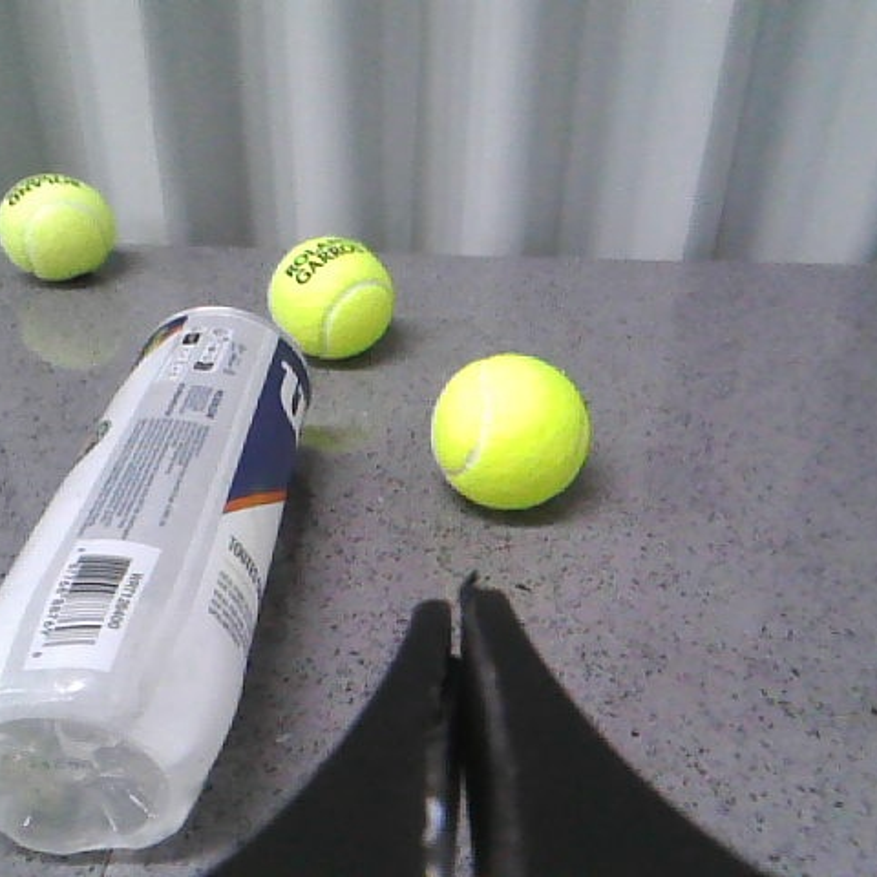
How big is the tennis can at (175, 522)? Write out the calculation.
Real span ≈ 20.7 cm
Opposite edges: (22, 844), (269, 327)
Apparent span = √((269 − 22)² + (844 − 327)²) = 573 px
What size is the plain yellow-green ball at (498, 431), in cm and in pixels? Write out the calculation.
Real span ≈ 6.5 cm
Opposite edges: (432, 431), (589, 431)
Apparent span = 589 − 432 = 157 px
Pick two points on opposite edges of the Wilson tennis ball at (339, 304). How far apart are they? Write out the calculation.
Real span ≈ 6.6 cm
Opposite edges: (289, 250), (374, 341)
Apparent span = √((374 − 289)² + (341 − 250)²) = 125 px
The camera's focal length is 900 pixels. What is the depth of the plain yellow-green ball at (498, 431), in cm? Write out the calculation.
Depth = focal length × real span / apparent span = 900 × 6.5 / 157 = 37.3 cm
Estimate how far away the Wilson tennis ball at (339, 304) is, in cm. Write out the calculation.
Depth = focal length × real span / apparent span = 900 × 6.6 / 125 = 47.5 cm
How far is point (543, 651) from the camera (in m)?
0.320
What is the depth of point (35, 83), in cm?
61.6
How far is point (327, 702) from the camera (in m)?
0.299
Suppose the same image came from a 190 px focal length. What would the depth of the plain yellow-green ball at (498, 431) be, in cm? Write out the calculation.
Depth = focal length × real span / apparent span = 190 × 6.5 / 157 = 7.9 cm
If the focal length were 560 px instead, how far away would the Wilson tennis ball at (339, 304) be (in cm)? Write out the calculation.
Depth = focal length × real span / apparent span = 560 × 6.6 / 125 = 29.6 cm
